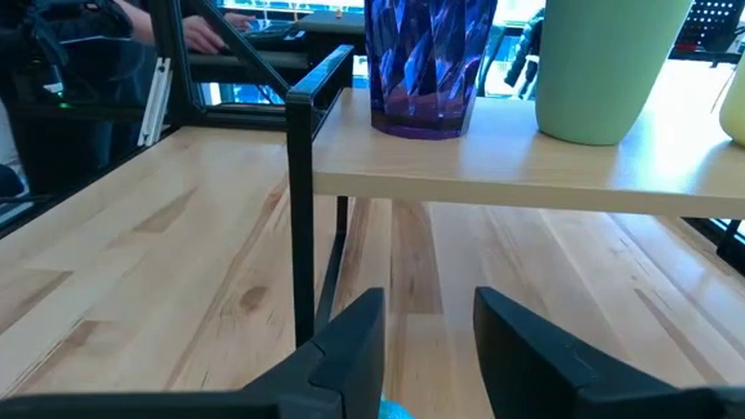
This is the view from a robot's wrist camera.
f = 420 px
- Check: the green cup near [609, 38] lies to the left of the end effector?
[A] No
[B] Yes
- A
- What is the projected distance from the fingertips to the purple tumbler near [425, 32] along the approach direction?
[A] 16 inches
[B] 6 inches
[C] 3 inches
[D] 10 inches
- B
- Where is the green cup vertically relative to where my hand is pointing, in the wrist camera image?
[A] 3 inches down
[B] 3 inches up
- B
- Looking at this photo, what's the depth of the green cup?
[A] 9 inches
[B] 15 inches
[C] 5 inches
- A
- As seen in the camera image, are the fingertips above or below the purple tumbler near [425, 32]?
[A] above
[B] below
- B
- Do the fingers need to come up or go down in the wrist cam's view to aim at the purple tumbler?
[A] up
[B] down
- A
